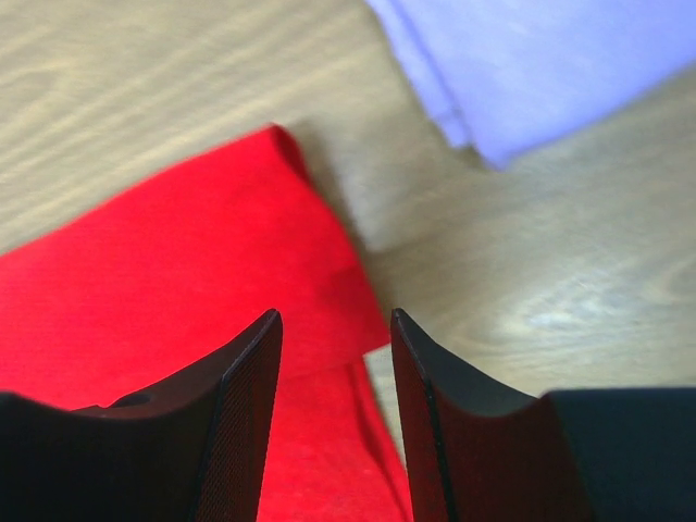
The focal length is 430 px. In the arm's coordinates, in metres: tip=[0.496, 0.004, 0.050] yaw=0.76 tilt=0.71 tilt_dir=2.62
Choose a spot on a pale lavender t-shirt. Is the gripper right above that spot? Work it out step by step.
Pale lavender t-shirt: pixel (566, 54)
Where the gripper would land: (349, 301)
Offset right in the image ≈ 0.069 m
Offset up in the image ≈ 0.082 m
Image right, in the arm's axes = (cos(yaw), sin(yaw)) = (cos(0.76), sin(0.76)) = (0.725, 0.689)
Image up, in the arm's axes = (-sin(yaw), cos(yaw)) = (-0.689, 0.725)
Move = offset right × image right + offset up × image up = 0.069 × (0.725, 0.689) + 0.082 × (-0.689, 0.725) = (-0.006, 0.107) m
New position = tip + move = (0.496, 0.004) + (-0.006, 0.107) = (0.490, 0.111) m
Length of the move = √((-0.006)² + 0.107²) = 0.107 m
Lined up (within 0.02 m)? 0.107 ≥ 0.02, so no
